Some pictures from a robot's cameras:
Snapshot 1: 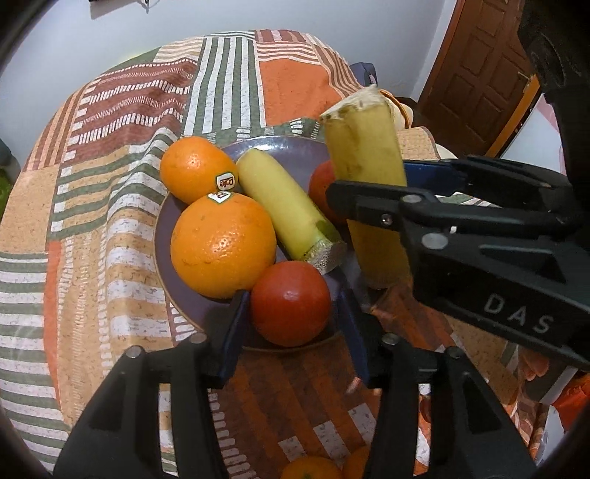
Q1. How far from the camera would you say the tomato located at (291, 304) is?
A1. 10.4 cm

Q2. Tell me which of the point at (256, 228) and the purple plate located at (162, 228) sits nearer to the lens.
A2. the point at (256, 228)

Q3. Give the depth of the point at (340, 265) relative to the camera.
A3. 15.9 cm

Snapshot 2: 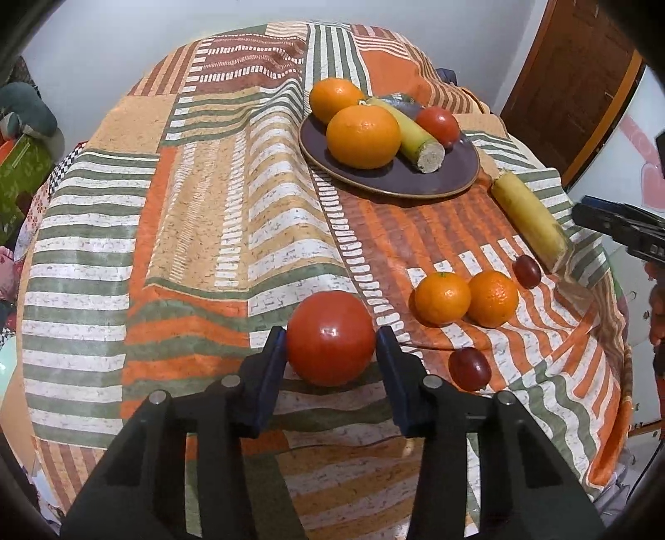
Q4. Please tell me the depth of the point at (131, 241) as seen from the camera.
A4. 16.6 cm

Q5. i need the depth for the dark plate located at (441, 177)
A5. 22.2 cm

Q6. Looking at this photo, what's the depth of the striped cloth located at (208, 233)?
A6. 18.3 cm

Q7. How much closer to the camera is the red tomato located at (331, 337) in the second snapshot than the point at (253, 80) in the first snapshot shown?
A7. 16.9 cm

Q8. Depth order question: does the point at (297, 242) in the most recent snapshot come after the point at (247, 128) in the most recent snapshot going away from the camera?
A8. nope

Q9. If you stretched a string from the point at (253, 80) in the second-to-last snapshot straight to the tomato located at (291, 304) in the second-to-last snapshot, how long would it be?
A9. 32.0 cm

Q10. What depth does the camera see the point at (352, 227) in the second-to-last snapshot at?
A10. 12.3 cm

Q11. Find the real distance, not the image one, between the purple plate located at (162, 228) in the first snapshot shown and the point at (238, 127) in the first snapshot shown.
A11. 15.1 cm

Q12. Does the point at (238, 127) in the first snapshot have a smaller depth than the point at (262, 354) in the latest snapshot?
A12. nope

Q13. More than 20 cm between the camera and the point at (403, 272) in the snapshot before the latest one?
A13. nope

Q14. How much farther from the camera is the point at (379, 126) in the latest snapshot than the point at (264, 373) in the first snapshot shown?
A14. 6.7 cm

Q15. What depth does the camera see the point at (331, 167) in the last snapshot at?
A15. 21.3 cm

